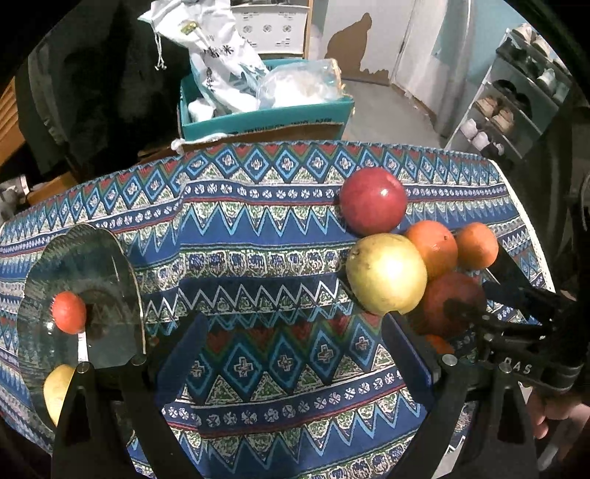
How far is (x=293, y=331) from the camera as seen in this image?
177 mm

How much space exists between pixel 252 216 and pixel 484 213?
0.380 m

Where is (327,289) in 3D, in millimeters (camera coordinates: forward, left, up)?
(204, -31, -37)

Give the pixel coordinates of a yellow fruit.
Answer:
(58, 386)

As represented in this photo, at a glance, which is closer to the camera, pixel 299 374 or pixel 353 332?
pixel 299 374

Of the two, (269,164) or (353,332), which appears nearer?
(353,332)

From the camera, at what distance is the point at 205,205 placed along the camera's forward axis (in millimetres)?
204

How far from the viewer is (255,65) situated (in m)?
0.408

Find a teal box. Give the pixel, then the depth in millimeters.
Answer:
[265,117], 360 millimeters

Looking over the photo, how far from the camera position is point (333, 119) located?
1.371 feet

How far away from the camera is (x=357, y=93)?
3.820ft

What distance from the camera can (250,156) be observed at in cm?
24.5

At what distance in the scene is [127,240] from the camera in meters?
0.210

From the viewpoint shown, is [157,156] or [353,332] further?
[157,156]

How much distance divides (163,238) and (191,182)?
65 mm

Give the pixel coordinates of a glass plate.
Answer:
[92,265]

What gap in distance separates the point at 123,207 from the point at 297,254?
0.726 ft

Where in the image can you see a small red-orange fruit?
[68,312]

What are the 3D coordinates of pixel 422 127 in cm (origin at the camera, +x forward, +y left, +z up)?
(107.7, -78.9, 74.2)

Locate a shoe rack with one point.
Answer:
[509,111]

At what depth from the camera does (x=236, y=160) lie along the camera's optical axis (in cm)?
24.1
